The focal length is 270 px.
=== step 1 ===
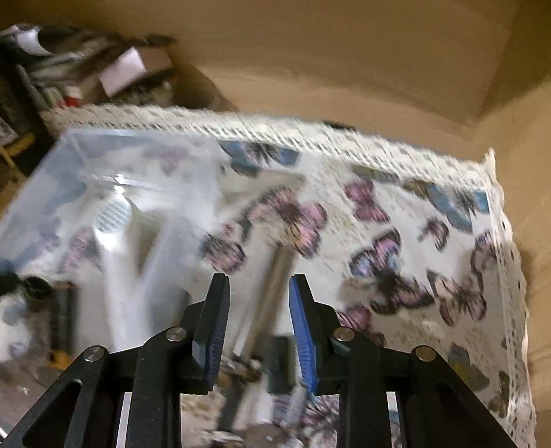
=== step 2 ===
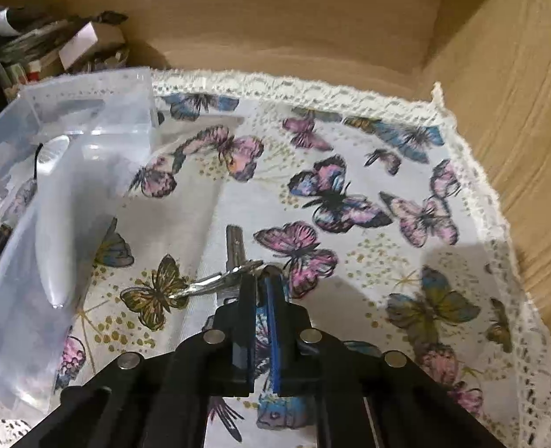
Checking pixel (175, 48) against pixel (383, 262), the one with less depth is pixel (383, 262).
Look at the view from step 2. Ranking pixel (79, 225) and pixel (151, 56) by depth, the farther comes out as pixel (151, 56).
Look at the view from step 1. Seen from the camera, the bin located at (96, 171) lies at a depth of twenty-five centimetres.
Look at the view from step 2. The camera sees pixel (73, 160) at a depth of seventeen centimetres.
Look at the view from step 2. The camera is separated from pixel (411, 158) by twenty-five centimetres.
